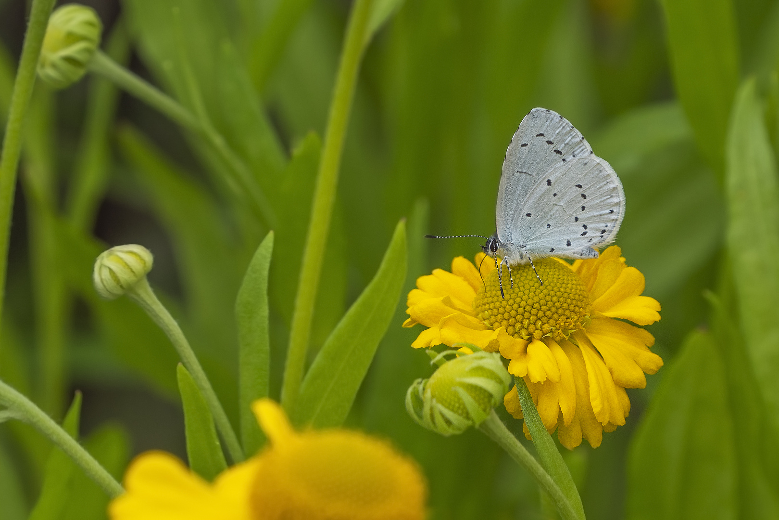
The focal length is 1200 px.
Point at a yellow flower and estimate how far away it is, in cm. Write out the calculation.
Pixel: (550, 334)
Opposite edges: (417, 283), (655, 372)
Apparent size = sqrt((655 - 417)**2 + (372 - 283)**2) = 254 px
Real size ~ 2.9 cm
Distance from the camera = focal length * real size / apparent size = 1200 * 2.9 / 254 = 13.7 cm
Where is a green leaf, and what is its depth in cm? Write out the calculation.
Pixel: (254, 342)
Opposite edges: (247, 453), (268, 233)
Apparent size = sqrt((268 - 247)**2 + (453 - 233)**2) = 221 px
Real size ~ 2.6 cm
Distance from the camera = focal length * real size / apparent size = 1200 * 2.6 / 221 = 14.1 cm
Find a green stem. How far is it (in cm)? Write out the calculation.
Pixel: (188, 362)
Opposite edges: (139, 282), (242, 460)
Apparent size = sqrt((242 - 139)**2 + (460 - 282)**2) = 206 px
Real size ~ 2.4 cm
Distance from the camera = focal length * real size / apparent size = 1200 * 2.4 / 206 = 14.0 cm
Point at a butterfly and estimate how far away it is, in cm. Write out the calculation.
Pixel: (552, 196)
Opposite edges: (540, 281), (566, 119)
Apparent size = sqrt((566 - 540)**2 + (281 - 119)**2) = 164 px
Real size ~ 2.0 cm
Distance from the camera = focal length * real size / apparent size = 1200 * 2.0 / 164 = 14.6 cm
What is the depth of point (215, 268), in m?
0.23
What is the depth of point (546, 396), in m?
0.13
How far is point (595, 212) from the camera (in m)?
0.15
